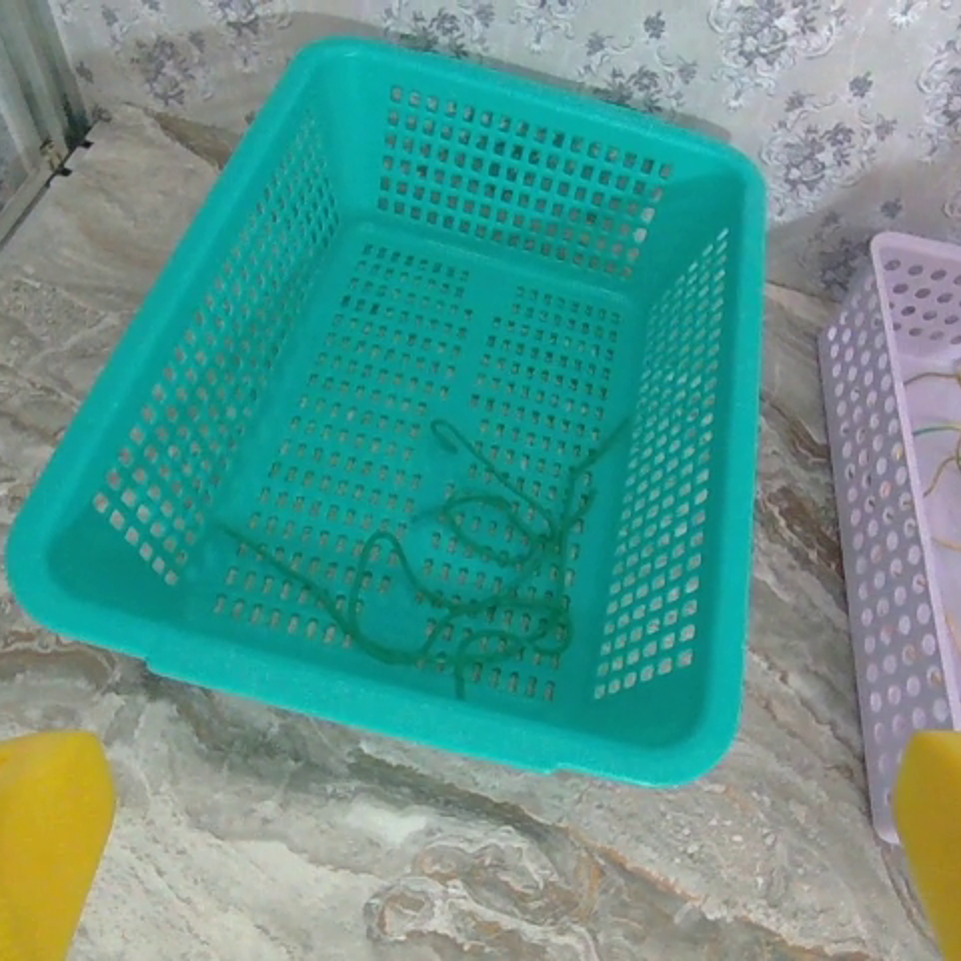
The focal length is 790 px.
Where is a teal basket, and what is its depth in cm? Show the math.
Location: (181, 461)
Opposite edges: (132, 320), (753, 486)
Span in pixels = √((753 − 132)² + (486 − 320)²) = 643 px
True span ≈ 26.4 cm
Distance = focal length × true span / span in pixels = 790 × 26.4 / 643 = 32.4 cm
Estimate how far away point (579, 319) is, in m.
0.492
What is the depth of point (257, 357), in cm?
40.4
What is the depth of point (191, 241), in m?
0.343
